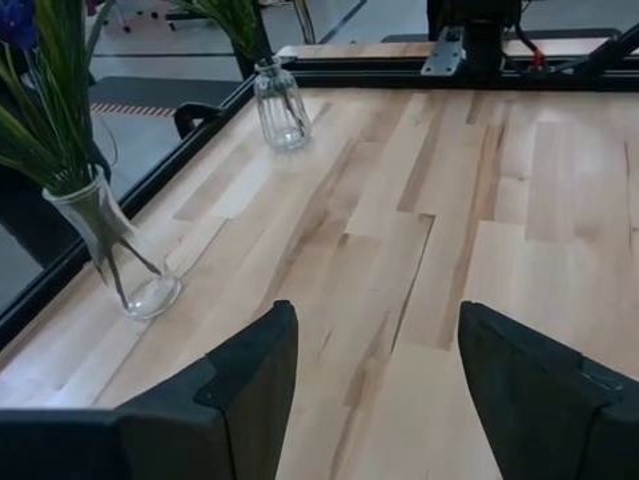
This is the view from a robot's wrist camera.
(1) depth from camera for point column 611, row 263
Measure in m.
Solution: around 0.358 meters
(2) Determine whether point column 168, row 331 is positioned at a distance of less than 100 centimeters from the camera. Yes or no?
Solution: yes
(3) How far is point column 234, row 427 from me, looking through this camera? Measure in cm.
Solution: around 6.2 centimeters
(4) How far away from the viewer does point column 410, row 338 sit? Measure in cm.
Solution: around 34.6 centimeters
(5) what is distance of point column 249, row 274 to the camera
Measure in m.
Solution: around 0.436 meters
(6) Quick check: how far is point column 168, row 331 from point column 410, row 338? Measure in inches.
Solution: around 8.7 inches
